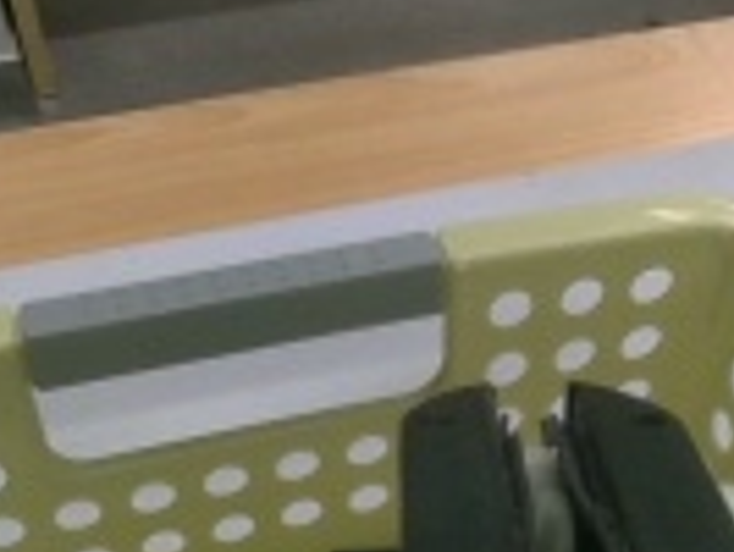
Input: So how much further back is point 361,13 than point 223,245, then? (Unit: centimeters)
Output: 123.9 cm.
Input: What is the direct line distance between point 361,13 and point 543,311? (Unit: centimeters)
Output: 139.5 cm.
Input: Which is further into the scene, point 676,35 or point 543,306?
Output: Point 676,35.
